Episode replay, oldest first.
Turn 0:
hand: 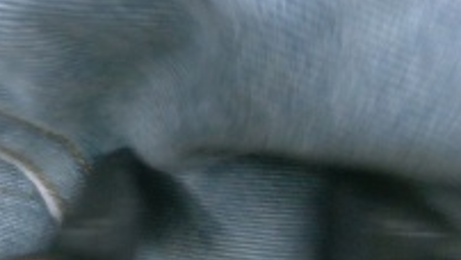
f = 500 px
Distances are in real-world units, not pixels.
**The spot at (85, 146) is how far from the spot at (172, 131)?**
0.018 meters.

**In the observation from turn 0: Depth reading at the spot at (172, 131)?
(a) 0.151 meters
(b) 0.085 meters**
b

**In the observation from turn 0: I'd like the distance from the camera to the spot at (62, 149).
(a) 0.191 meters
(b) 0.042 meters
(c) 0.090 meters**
c

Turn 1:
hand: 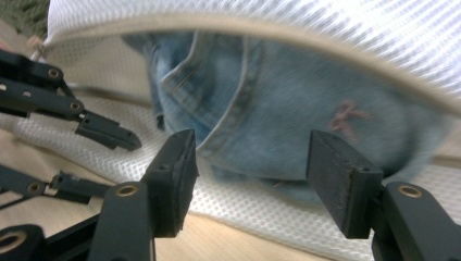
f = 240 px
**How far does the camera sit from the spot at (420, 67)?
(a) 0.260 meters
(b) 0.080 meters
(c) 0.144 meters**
b

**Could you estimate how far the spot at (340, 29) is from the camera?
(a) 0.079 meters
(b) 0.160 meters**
a

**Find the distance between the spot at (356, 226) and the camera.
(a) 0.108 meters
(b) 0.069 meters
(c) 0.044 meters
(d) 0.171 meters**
b

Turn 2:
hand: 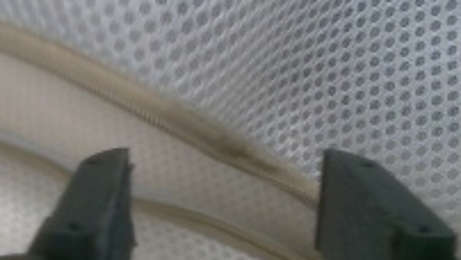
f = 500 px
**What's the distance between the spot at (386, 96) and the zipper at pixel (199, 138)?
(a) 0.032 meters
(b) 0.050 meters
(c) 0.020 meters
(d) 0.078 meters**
b

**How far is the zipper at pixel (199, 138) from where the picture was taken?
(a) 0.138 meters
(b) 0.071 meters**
a

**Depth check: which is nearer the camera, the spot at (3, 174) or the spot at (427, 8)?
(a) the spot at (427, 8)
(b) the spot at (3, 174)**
a

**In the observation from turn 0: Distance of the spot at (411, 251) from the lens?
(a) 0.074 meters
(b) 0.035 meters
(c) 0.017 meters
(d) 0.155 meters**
a

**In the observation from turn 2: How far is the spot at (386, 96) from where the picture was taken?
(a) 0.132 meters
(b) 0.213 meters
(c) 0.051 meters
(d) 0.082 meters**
a

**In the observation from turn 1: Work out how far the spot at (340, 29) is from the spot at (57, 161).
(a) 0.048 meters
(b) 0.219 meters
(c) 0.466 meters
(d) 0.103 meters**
b

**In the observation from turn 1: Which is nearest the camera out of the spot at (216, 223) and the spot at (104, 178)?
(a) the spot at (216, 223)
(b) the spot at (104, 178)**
a

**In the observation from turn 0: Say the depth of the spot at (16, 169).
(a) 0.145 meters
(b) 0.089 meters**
b

